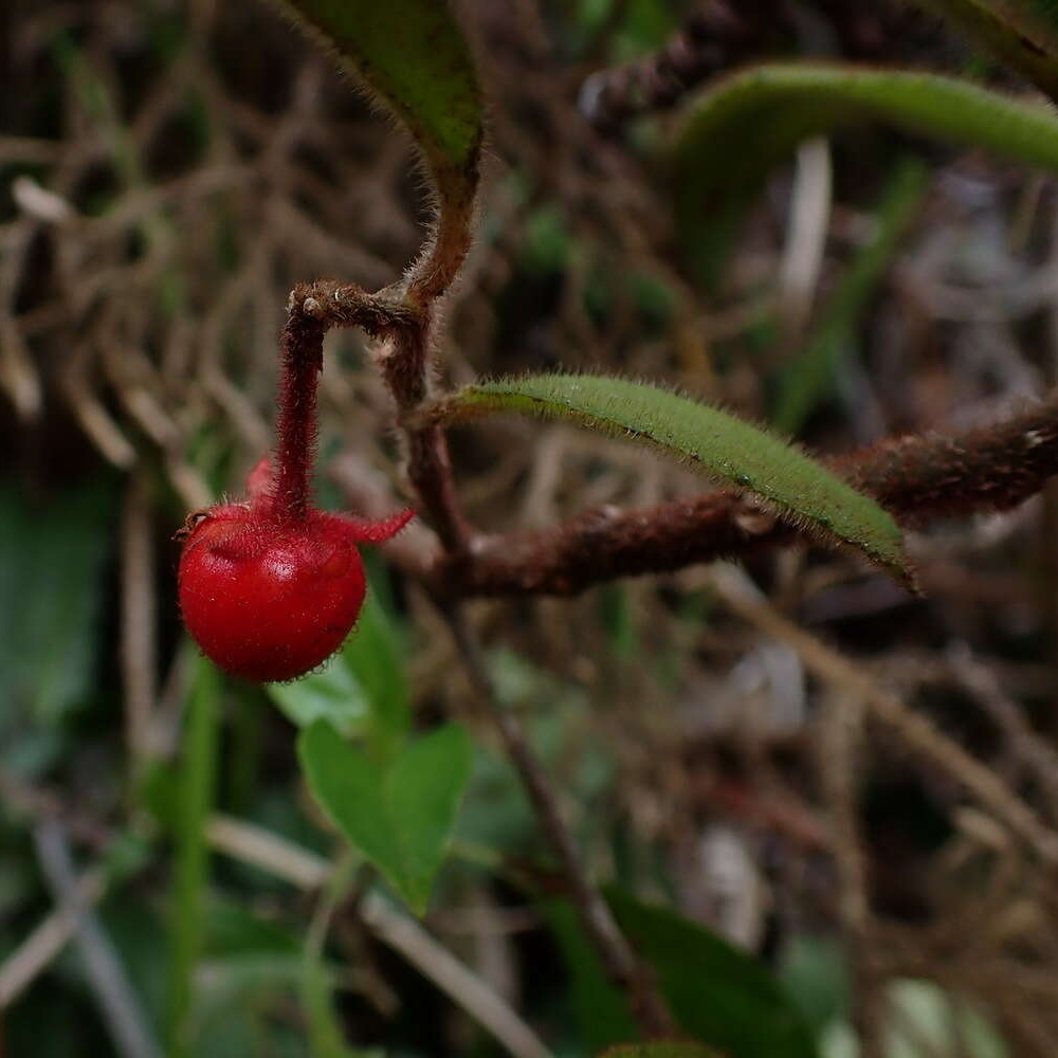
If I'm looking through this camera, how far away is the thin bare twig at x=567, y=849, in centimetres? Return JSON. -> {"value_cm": 9.0}
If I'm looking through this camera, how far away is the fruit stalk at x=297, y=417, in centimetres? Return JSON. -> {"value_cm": 6.7}
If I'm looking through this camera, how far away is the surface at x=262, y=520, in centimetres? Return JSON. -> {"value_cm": 7.0}
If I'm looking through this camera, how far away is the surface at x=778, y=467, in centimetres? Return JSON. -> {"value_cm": 6.1}
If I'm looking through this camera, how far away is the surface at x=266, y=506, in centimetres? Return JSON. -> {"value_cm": 7.1}
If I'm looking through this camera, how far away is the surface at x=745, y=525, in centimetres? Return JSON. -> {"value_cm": 7.0}
